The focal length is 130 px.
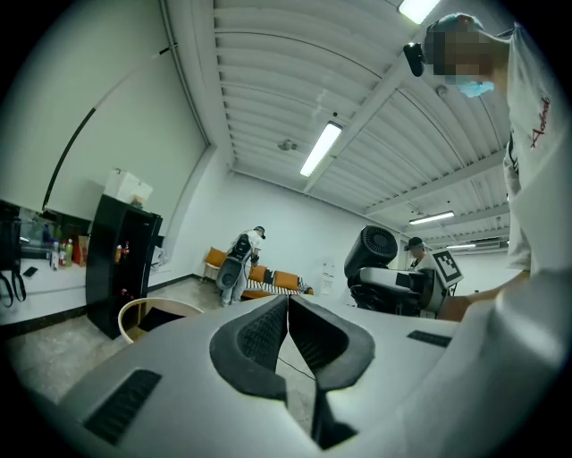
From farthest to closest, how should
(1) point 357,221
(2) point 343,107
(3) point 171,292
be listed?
(1) point 357,221 > (3) point 171,292 > (2) point 343,107

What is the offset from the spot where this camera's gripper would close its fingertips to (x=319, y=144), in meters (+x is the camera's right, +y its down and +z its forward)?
(0.429, -1.158, 1.524)

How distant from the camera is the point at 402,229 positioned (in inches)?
153.32

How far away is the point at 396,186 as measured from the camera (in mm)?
2341

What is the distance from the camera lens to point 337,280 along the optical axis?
3.25 m

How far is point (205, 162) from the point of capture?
210.0 cm

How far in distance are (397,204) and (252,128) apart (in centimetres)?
340.4

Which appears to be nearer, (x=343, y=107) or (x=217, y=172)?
(x=343, y=107)

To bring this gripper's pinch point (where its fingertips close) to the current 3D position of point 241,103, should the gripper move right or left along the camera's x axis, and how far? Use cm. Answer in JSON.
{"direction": "left", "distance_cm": 68.5}

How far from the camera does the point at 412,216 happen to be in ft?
10.03

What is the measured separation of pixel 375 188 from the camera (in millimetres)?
2665

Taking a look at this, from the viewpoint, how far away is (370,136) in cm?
157.1

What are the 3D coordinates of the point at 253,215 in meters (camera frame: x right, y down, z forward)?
(-0.806, -0.267, 3.162)

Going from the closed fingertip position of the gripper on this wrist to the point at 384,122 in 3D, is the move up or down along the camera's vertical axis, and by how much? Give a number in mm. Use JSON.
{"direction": "up", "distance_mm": 1412}

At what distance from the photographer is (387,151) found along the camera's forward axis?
1.69m

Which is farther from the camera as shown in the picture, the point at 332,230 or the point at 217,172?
the point at 332,230

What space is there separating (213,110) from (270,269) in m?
3.23

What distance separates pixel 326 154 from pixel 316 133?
37.5 cm

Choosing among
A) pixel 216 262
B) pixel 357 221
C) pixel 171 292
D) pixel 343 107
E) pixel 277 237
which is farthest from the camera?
pixel 357 221

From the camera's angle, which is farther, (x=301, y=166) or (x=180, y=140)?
(x=301, y=166)

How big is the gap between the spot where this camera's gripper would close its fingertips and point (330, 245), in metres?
3.51

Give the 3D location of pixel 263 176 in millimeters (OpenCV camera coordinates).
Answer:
(-599, -1246, 3244)

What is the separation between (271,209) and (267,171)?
1000 millimetres

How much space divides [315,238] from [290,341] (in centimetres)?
234.8

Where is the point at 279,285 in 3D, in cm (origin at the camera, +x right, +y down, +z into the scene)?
(-16.6, 126.6, 272.6)

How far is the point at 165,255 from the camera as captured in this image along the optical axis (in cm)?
157.4

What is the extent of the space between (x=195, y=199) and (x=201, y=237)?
0.97 m
